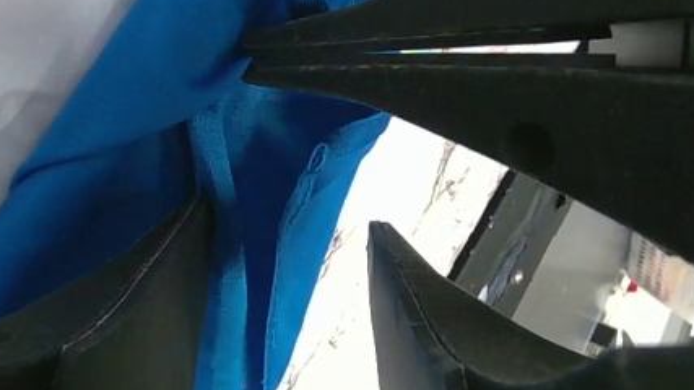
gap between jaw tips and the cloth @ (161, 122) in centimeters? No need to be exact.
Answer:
4 centimeters
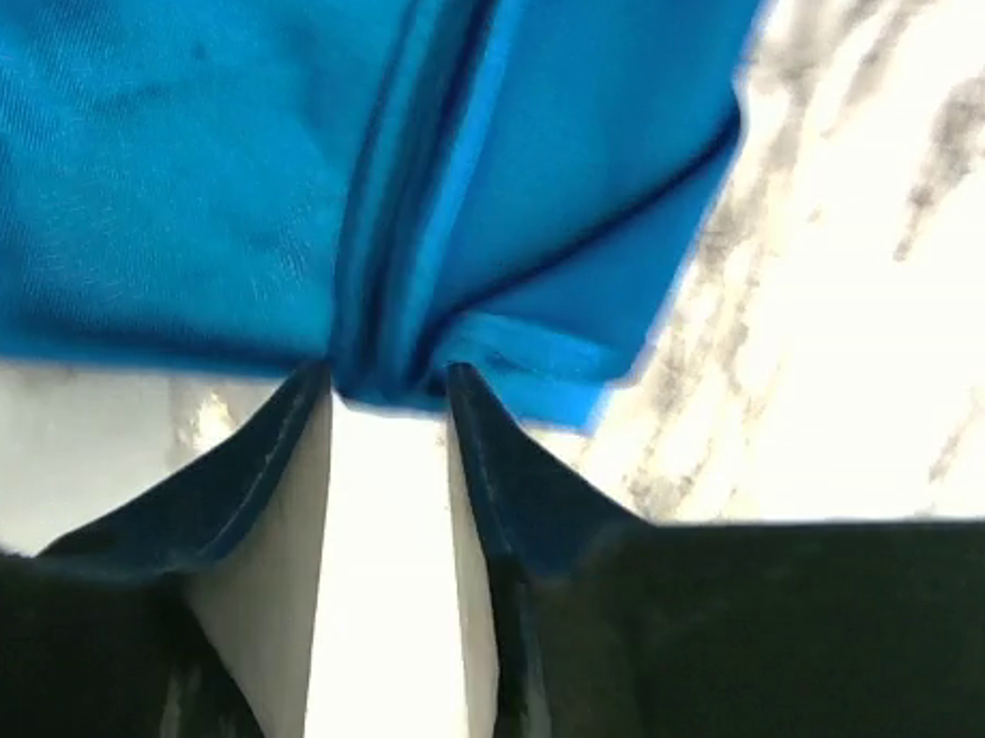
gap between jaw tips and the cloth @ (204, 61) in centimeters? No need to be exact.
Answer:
6 centimeters
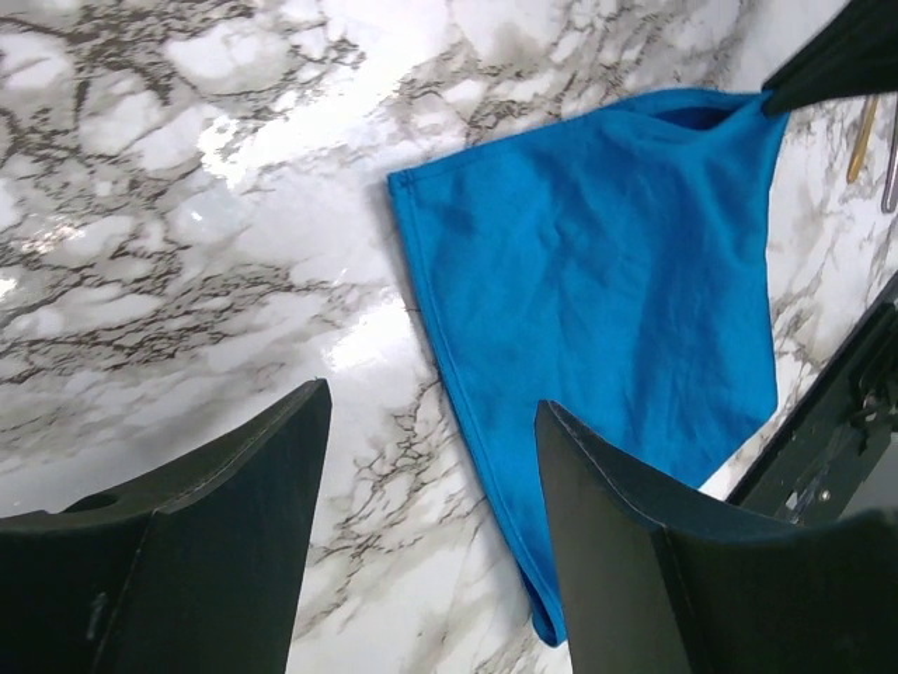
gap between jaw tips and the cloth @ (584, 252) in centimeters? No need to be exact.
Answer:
17 centimeters
